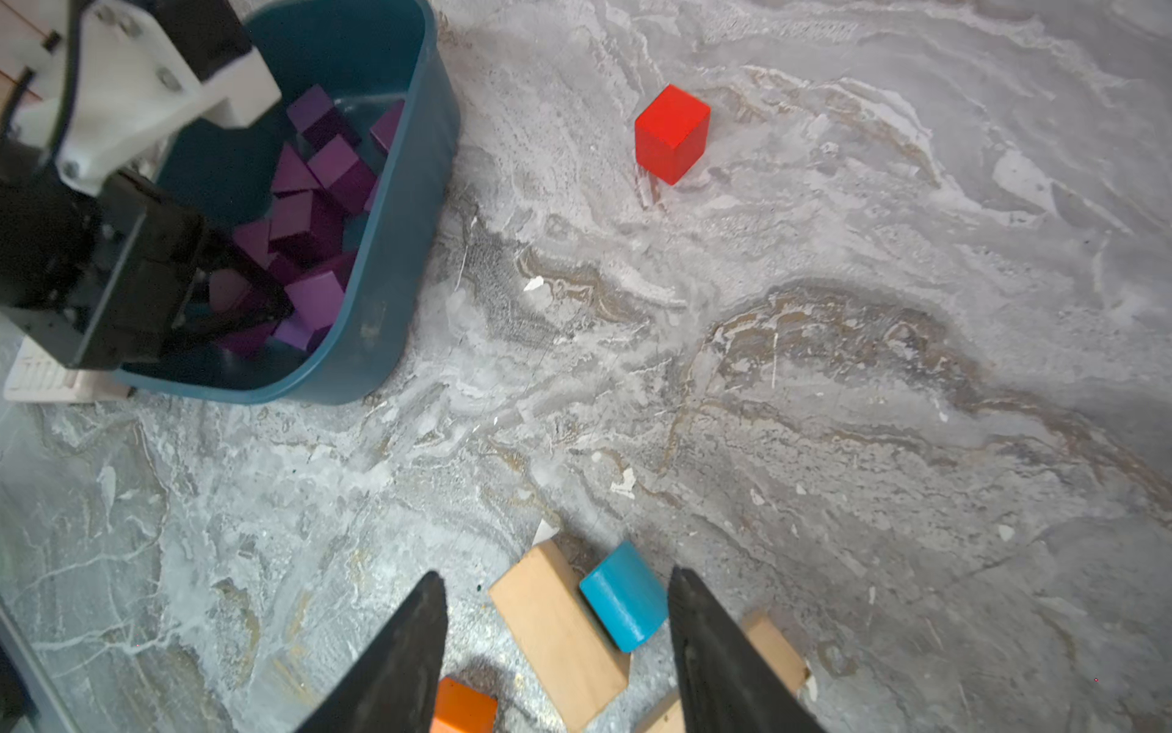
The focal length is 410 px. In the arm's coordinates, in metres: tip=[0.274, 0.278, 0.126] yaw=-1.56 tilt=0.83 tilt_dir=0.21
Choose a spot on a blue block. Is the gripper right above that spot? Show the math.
Blue block: at (625, 600)
Going straight down, the gripper lands at: (607, 561)
Error right in the image ≈ 0.006 m
Error up in the image ≈ -0.013 m
Image right, in the arm's axes = (cos(yaw), sin(yaw)) = (cos(-1.56), sin(-1.56)) = (0.011, -1.000)
Image up, in the arm's axes = (-sin(yaw), cos(yaw)) = (1.000, 0.011)
Move = error right * image right + error up * image up = 0.006 * (0.011, -1.000) + (-0.013) * (1.000, 0.011) = (-0.013, -0.006) m
Goal = tip + move = (0.274, 0.278) + (-0.013, -0.006) = (0.261, 0.272) m
Distance to move = sqrt((-0.013)^2 + (-0.006)^2) = 0.014 m
Lined up (within 0.02 m)? 0.014 < 0.02, so yes
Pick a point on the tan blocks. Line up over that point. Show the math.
Tan blocks: at (557, 641)
Going straight down, the gripper lands at: (607, 561)
Error right in the image ≈ -0.022 m
Error up in the image ≈ -0.028 m
Image right, in the arm's axes = (cos(yaw), sin(yaw)) = (cos(-1.56), sin(-1.56)) = (0.011, -1.000)
Image up, in the arm's axes = (-sin(yaw), cos(yaw)) = (1.000, 0.011)
Move = error right * image right + error up * image up = -0.022 * (0.011, -1.000) + (-0.028) * (1.000, 0.011) = (-0.028, 0.022) m
Goal = tip + move = (0.274, 0.278) + (-0.028, 0.022) = (0.246, 0.300) m
Distance to move = sqrt((-0.028)^2 + 0.022^2) = 0.036 m
Lined up to begin with (within 0.02 m)? 0.036 >= 0.02, so no
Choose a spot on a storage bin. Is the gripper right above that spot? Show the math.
Storage bin: at (412, 242)
Going straight down, the gripper lands at: (607, 561)
Error right in the image ≈ -0.109 m
Error up in the image ≈ 0.158 m
Image right, in the arm's axes = (cos(yaw), sin(yaw)) = (cos(-1.56), sin(-1.56)) = (0.011, -1.000)
Image up, in the arm's axes = (-sin(yaw), cos(yaw)) = (1.000, 0.011)
Move = error right * image right + error up * image up = -0.109 * (0.011, -1.000) + 0.158 * (1.000, 0.011) = (0.157, 0.111) m
Goal = tip + move = (0.274, 0.278) + (0.157, 0.111) = (0.431, 0.389) m
Distance to move = sqrt(0.157^2 + 0.111^2) = 0.192 m
Lined up (within 0.02 m)? 0.192 >= 0.02, so no
